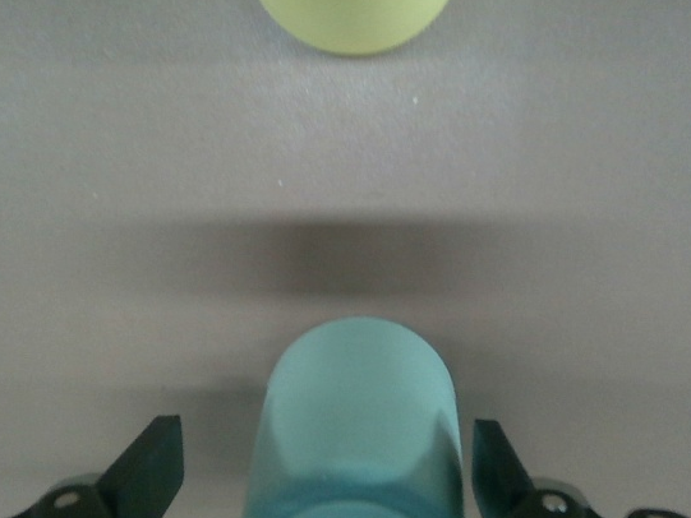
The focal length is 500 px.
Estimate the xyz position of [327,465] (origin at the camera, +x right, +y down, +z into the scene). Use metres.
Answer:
(-0.004, 0.048, 0.116)

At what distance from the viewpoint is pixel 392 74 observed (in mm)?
172

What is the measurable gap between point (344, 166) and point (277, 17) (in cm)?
5.4

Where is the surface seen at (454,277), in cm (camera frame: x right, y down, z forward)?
(4.1, 0.7, 18.4)

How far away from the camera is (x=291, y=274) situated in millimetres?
187

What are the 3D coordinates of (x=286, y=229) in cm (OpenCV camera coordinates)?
(-2.2, -1.1, 18.4)

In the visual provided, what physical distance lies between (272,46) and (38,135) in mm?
92

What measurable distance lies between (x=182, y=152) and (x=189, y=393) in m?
0.094

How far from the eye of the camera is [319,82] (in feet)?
0.572

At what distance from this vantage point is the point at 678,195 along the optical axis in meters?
0.174

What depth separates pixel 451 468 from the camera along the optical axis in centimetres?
13.0

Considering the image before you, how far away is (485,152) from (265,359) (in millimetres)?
114

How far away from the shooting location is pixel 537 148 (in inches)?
6.84

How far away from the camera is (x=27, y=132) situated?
183mm

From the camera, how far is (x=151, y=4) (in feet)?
0.565

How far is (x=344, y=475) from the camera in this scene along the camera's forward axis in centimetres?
11.3

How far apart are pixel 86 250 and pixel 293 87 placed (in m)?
0.099

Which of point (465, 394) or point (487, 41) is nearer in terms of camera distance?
point (487, 41)

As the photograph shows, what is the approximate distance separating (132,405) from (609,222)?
0.646ft

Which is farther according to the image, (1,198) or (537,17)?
(1,198)
